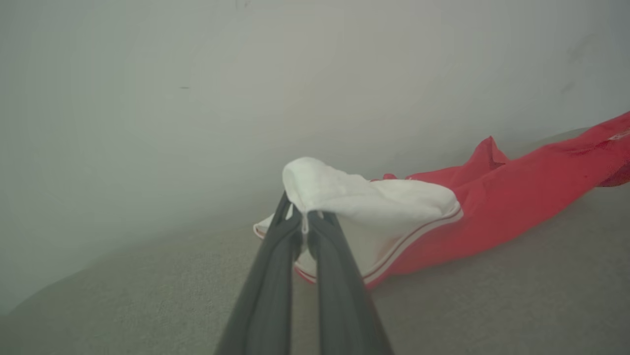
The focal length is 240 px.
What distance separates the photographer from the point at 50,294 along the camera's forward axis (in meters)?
0.28

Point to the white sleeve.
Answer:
(354, 197)

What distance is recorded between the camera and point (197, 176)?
0.44 meters

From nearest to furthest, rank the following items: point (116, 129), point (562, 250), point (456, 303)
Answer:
point (456, 303) < point (562, 250) < point (116, 129)

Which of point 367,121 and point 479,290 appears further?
point 367,121

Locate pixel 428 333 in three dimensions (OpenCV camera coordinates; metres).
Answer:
(0.098, 0.140, 0.200)

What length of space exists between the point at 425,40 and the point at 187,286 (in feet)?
1.61

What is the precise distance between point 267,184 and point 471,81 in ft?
1.44

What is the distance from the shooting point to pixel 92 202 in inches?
17.04

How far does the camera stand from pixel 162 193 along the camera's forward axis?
44.9cm

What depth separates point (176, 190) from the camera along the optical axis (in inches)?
17.74

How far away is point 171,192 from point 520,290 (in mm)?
526

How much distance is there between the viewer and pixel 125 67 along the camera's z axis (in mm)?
333

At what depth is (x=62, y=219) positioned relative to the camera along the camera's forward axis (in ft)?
1.44

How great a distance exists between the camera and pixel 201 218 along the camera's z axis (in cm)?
49.4

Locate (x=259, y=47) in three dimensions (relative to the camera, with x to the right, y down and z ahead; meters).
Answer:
(-0.081, -0.180, 0.352)

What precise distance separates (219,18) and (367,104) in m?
0.27

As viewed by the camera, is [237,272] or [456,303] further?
[237,272]
